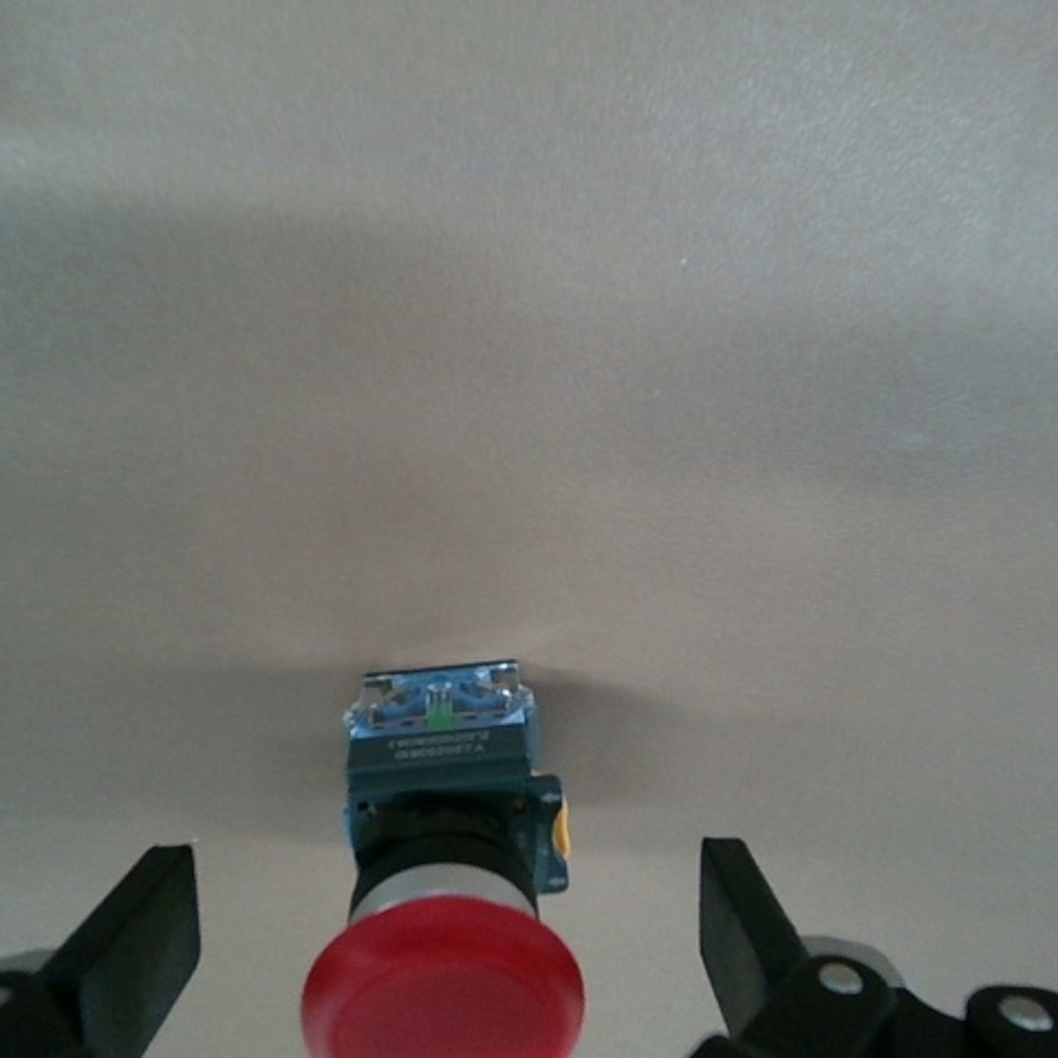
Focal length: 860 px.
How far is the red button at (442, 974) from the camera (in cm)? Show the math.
Physical span ≈ 3.6 cm
Opposite edges: (309, 974), (580, 974)
Apparent span = 580 - 309 = 271 px
Distance = focal length * physical span / apparent span = 860 * 3.6 / 271 = 11.4 cm
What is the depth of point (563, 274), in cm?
15.2
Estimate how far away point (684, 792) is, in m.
0.194
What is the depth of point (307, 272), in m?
0.149
